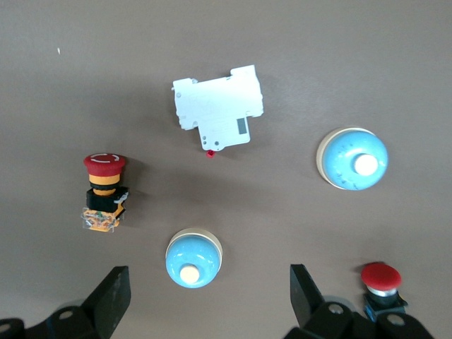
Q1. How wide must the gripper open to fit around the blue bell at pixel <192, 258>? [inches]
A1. 2.4 in or so.

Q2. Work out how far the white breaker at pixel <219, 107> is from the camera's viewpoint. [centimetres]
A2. It's roughly 24.4 cm from the lens.

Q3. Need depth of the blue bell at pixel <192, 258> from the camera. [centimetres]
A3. The depth is 28.0 cm.

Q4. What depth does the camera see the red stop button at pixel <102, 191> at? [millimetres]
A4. The camera is 273 mm from the red stop button at pixel <102, 191>.

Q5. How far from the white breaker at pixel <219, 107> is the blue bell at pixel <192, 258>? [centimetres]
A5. Estimated: 15.4 cm.

